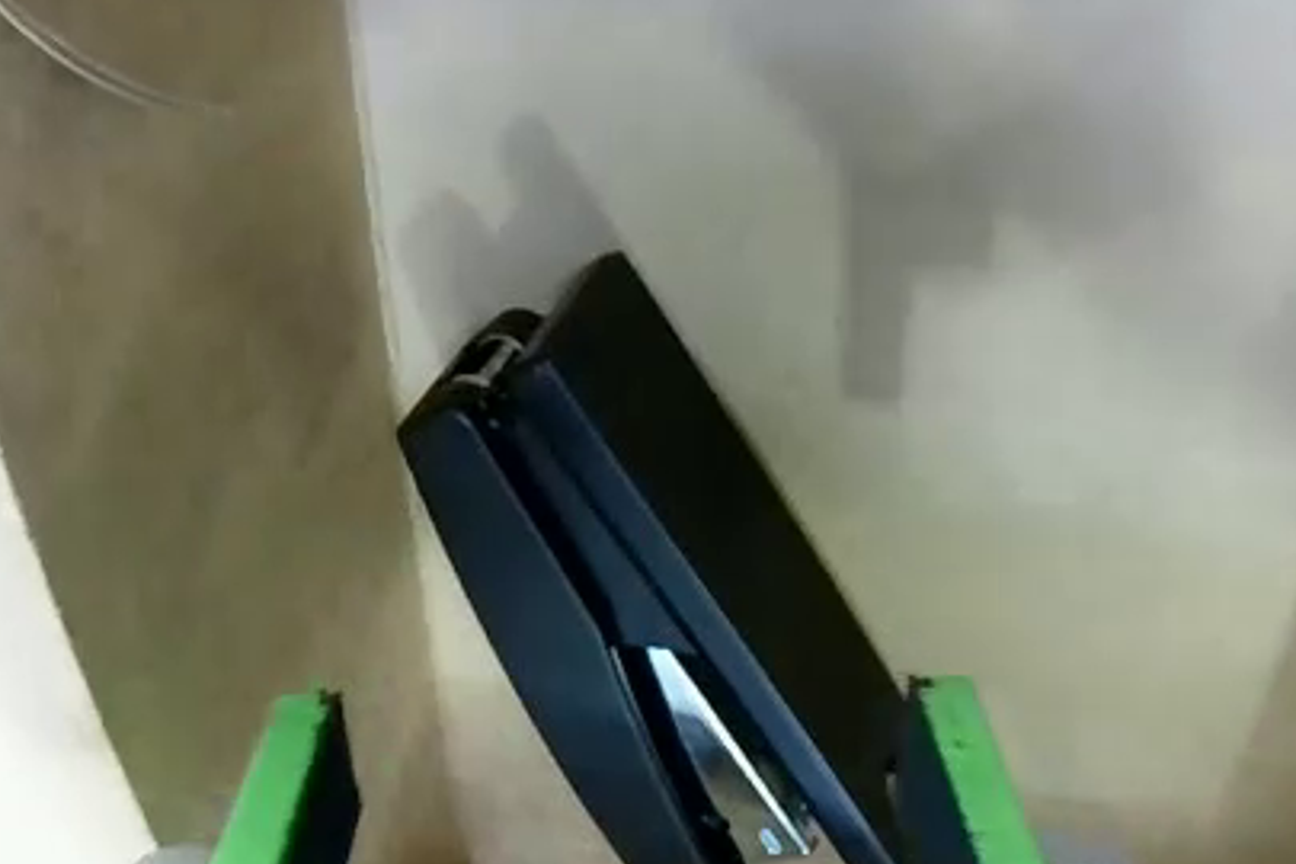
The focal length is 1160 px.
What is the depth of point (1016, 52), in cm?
13.9
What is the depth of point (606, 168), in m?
0.164
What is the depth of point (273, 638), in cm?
16.7
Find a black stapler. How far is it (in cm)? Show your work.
Pixel: (702, 683)
Opposite edges: (533, 716), (812, 547)
Apparent size = √((812 - 533)² + (716 - 547)²) = 326 px
Physical size ≈ 5.4 cm
Depth = focal length × physical size / apparent size = 1160 × 5.4 / 326 = 19.2 cm
